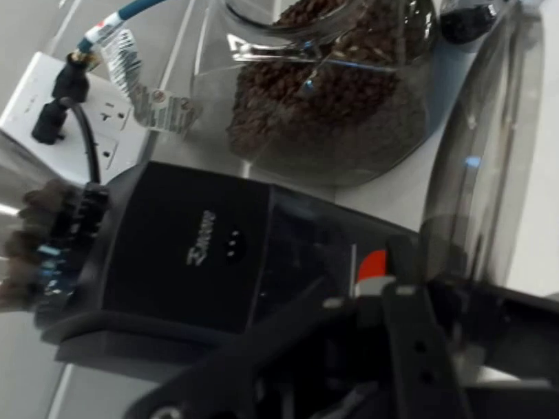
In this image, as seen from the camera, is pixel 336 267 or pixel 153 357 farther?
pixel 336 267

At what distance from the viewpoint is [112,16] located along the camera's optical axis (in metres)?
0.393

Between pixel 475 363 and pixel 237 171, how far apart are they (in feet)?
1.423

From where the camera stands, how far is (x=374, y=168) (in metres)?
0.467

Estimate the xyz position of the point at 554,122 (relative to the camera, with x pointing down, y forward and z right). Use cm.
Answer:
(-5.5, 30.6, 17.2)

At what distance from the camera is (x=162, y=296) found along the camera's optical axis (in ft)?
0.772

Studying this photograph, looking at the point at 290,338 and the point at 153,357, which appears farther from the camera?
the point at 153,357

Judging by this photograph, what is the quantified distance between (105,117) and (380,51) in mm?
261

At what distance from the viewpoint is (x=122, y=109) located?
1.619 ft

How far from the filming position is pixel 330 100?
0.393 metres

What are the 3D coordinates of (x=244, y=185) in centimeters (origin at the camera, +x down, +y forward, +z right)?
(-1.3, 27.6, -1.9)

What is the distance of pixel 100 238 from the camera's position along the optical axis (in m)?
0.253

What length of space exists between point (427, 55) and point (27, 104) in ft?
1.116

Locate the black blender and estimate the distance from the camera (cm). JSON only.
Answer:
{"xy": [188, 252], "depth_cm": 24.5}

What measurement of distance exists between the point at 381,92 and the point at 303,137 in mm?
79

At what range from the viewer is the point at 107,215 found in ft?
0.853

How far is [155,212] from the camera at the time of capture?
253mm

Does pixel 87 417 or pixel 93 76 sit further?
pixel 93 76

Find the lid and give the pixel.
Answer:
[482, 163]
